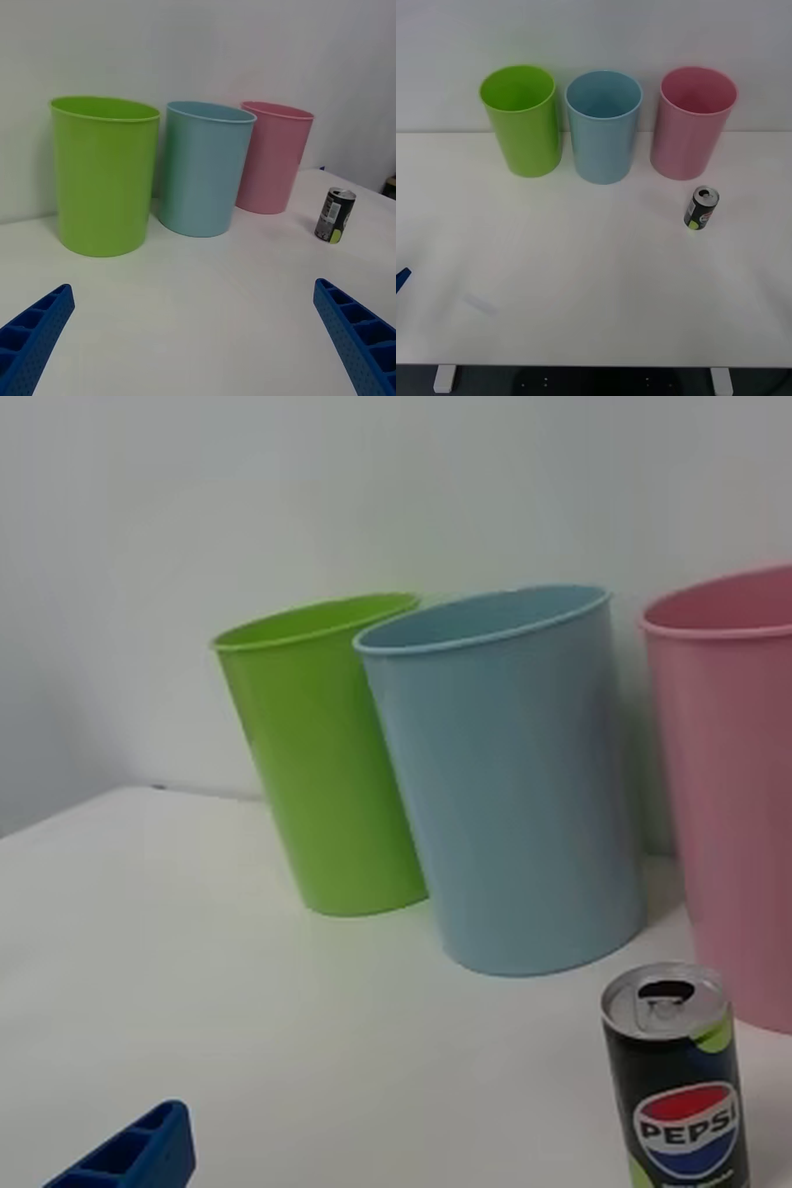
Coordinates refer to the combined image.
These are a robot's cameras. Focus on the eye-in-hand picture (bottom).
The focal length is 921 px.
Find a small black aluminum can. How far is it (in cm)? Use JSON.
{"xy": [674, 1096], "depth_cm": 35.7}
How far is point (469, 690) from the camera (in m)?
0.516
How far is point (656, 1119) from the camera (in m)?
0.365
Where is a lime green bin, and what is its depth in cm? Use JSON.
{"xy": [332, 748], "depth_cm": 66.3}
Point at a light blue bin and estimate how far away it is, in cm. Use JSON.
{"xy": [506, 774], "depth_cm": 54.0}
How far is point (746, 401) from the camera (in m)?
0.532
